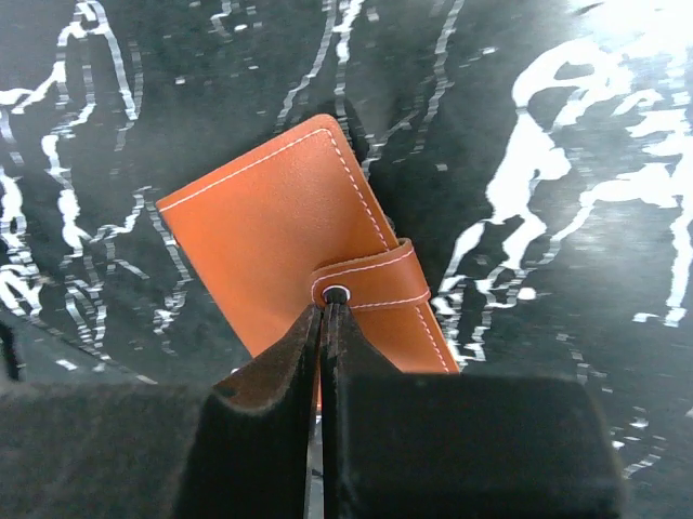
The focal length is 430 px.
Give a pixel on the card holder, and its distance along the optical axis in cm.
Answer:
(282, 227), 14.0 cm

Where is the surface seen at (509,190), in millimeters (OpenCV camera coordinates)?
(49, -22, 127)

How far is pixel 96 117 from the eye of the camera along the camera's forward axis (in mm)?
159

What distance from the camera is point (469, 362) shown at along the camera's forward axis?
0.162 m

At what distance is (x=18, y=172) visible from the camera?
0.186 m

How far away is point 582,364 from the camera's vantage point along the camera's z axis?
148 millimetres

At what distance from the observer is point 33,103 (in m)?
0.165

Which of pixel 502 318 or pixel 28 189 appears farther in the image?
pixel 28 189

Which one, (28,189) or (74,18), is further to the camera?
(28,189)

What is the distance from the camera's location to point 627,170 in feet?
0.378

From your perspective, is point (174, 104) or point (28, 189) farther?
point (28, 189)

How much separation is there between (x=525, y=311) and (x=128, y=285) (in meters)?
0.173

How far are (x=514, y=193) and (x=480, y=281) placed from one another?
0.107 ft

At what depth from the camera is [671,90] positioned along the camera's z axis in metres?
0.104

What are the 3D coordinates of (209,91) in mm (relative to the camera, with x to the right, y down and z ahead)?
(-46, -57, 141)

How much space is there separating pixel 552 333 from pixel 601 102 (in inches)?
2.96

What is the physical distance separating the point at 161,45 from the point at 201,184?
47 millimetres

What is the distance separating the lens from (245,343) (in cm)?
17.1
